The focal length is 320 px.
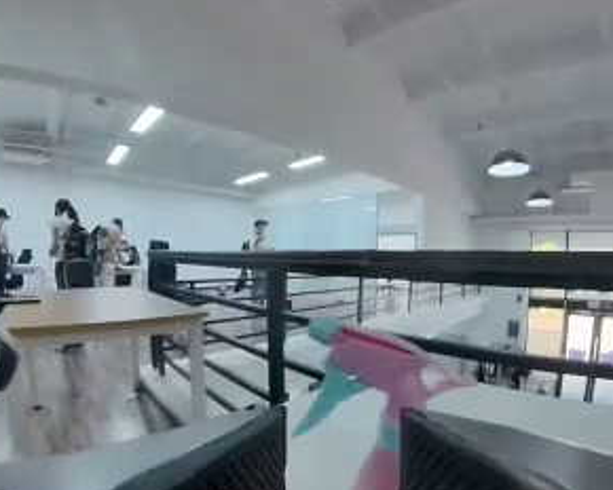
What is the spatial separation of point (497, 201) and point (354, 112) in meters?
4.667

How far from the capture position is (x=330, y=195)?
22.271ft

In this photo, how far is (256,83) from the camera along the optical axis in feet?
10.375

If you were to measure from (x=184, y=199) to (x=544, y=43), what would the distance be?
25.537 feet

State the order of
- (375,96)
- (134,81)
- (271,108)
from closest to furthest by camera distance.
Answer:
(134,81)
(271,108)
(375,96)

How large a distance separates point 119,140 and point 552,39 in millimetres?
8160

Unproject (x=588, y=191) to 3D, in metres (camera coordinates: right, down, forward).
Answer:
(5.995, -1.249, 5.329)

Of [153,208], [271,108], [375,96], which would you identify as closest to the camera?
[271,108]

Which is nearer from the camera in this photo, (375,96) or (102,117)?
(375,96)

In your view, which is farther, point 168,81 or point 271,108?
point 271,108

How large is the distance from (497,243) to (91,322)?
7.782 metres

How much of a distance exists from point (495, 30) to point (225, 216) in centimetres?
691.4

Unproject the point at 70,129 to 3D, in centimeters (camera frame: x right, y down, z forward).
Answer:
(-508.9, -248.8, 601.1)

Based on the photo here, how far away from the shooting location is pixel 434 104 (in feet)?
16.780

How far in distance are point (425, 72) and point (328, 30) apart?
5.675ft

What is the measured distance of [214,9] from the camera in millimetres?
2711

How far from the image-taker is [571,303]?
6101mm

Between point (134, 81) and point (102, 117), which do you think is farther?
point (102, 117)

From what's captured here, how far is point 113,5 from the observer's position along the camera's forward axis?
213.8cm

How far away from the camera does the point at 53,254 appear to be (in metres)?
3.263

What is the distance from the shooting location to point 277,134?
3.410m

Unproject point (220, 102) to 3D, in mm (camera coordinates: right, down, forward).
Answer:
(-837, -1369, 2945)

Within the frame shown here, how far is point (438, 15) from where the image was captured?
322.6cm
